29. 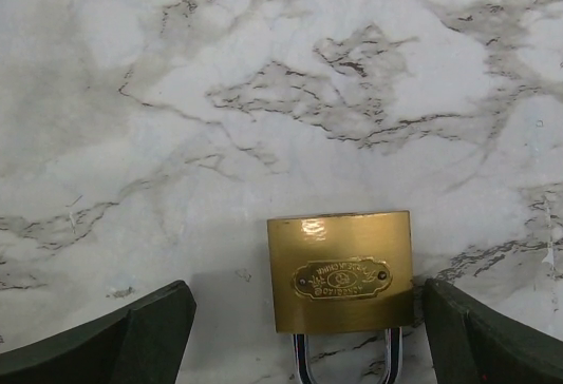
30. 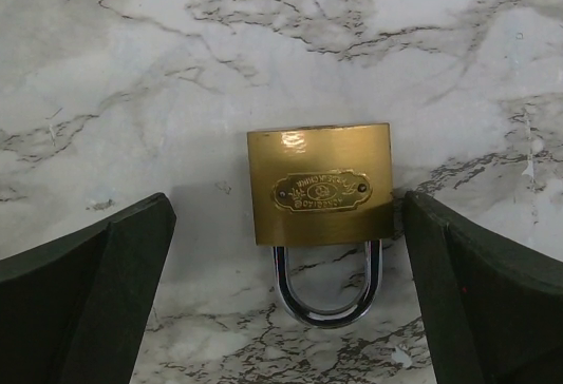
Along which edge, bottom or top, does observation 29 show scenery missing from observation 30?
top
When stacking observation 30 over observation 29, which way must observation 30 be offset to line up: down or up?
down
